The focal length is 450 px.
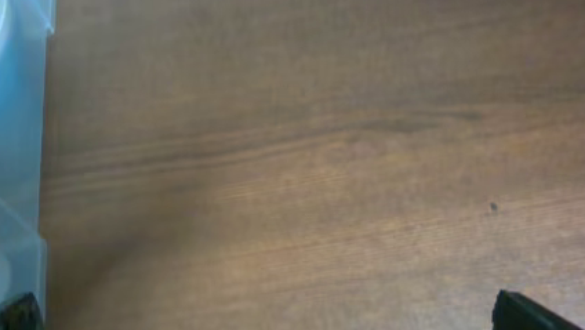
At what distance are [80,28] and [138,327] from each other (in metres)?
0.281

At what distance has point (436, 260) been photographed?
0.298 metres

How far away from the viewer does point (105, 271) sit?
0.975ft

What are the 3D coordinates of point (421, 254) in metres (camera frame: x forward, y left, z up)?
(0.300, -0.083, -0.058)

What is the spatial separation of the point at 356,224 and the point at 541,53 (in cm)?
21.4

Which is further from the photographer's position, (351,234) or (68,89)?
(68,89)

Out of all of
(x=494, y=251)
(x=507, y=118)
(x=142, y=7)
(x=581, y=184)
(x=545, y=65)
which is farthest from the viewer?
(x=142, y=7)

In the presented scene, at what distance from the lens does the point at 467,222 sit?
0.310 meters

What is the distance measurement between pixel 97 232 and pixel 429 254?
0.749 feet

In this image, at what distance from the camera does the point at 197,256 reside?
11.85 inches

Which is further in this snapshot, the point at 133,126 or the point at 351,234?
the point at 133,126

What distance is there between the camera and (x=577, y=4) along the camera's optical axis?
0.397 m

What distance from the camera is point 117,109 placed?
0.358m

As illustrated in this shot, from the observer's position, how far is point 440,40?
0.383m

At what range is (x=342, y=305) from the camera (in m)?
0.286

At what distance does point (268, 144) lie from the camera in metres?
0.340

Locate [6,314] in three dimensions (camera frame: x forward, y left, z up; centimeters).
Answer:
(8.0, 5.3, -2.8)

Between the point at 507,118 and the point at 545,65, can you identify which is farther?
the point at 545,65

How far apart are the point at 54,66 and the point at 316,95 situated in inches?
9.21

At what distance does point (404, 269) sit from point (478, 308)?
0.047 meters

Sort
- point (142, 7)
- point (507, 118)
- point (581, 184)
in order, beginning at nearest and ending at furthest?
point (581, 184), point (507, 118), point (142, 7)

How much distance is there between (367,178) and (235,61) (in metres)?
0.151

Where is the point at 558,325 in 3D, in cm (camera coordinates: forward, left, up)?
(8.1, -4.6, -2.8)
